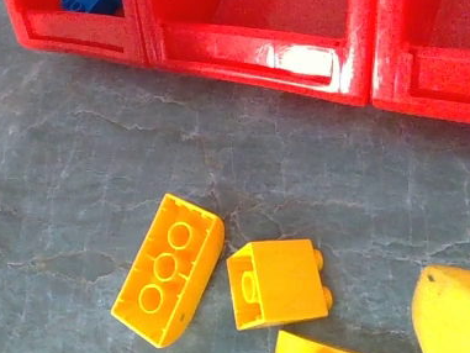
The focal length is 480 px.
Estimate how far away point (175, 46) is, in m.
0.255
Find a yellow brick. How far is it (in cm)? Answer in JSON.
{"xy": [174, 263], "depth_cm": 23.6}
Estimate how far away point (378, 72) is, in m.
0.192
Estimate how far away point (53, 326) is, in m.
0.272
